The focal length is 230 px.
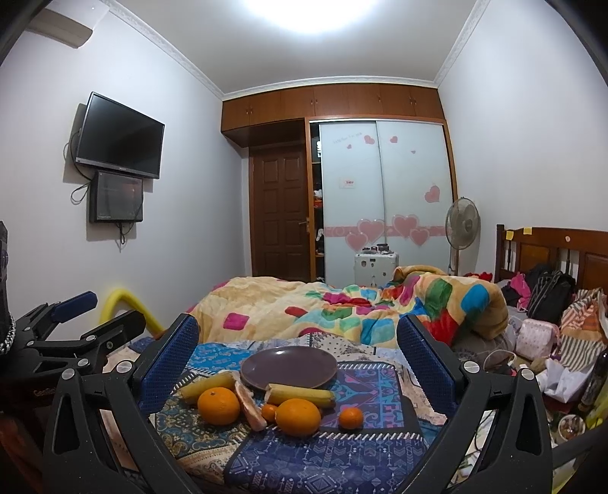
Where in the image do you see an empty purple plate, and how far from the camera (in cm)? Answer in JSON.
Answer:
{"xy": [289, 367], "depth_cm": 46.2}

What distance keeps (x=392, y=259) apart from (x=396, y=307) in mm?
867

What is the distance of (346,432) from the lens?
0.854 ft

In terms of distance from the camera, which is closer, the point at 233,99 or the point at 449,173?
the point at 449,173

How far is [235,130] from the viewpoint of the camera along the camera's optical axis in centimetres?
243.3

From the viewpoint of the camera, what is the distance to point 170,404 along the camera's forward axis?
1.001ft

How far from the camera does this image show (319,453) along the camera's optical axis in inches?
8.66

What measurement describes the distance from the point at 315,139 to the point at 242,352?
7.595 feet

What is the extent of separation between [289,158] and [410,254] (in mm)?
1906

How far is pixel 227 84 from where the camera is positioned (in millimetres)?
2112

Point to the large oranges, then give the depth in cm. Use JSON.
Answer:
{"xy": [219, 406], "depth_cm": 27.1}

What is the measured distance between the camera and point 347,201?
88.94 inches

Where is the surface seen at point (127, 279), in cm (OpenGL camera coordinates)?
(-109.9, -17.6, -123.1)

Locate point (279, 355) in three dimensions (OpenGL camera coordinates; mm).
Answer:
(-42, -241, -509)

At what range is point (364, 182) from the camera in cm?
220.2

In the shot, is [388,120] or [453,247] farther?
[388,120]

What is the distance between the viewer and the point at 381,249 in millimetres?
1981

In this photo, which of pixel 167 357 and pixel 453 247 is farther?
pixel 453 247

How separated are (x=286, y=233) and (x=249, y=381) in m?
2.648
